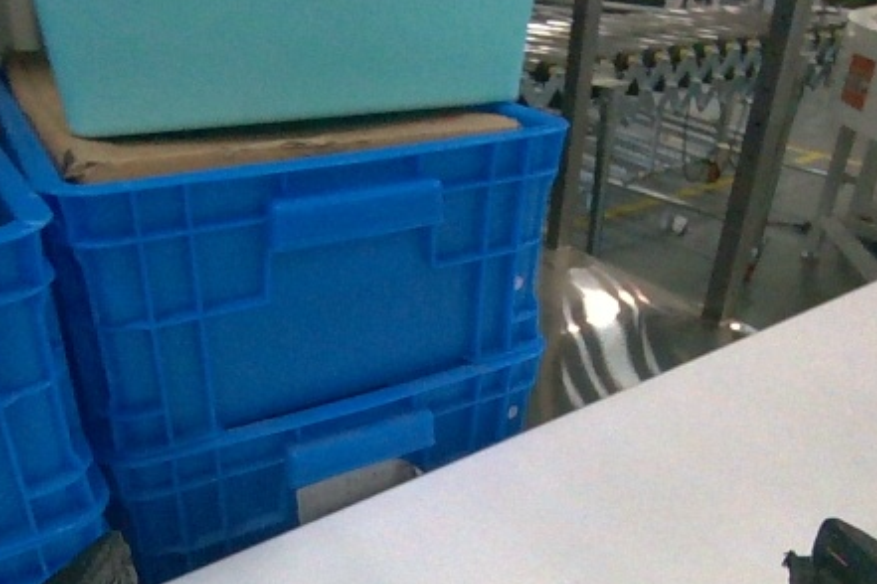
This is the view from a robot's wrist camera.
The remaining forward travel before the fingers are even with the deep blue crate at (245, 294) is 332 millimeters.
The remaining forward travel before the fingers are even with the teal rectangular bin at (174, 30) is 407 millimeters.
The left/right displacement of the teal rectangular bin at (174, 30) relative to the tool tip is 132 millimeters to the left.
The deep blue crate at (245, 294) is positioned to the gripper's left.
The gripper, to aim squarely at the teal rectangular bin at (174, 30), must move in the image up.
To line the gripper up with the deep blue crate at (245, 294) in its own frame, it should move 93 millimeters to the left and 113 millimeters down.
